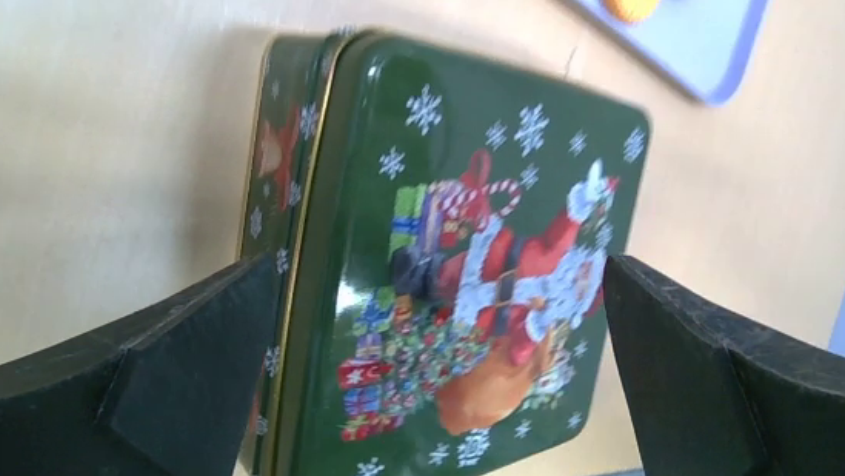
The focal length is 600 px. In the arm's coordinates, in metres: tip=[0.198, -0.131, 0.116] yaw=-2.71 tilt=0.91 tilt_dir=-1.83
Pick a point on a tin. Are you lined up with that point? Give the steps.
Tin: at (459, 285)
Going straight down, the gripper lands at: (350, 230)
Gap right in the image ≈ 0.044 m
Gap up in the image ≈ -0.029 m
Image right, in the arm's axes = (cos(yaw), sin(yaw)) = (cos(-2.71), sin(-2.71)) = (-0.908, -0.418)
Image up, in the arm's axes = (-sin(yaw), cos(yaw)) = (0.418, -0.908)
Move = gap right × image right + gap up × image up = 0.044 × (-0.908, -0.418) + (-0.029) × (0.418, -0.908) = (-0.052, 0.008) m
Goal = tip + move = (0.198, -0.131) + (-0.052, 0.008) = (0.146, -0.123) m
Length of the move = √((-0.052)² + 0.008²) = 0.053 m
Lined up (within 0.02 m)? 0.053 ≥ 0.02, so no
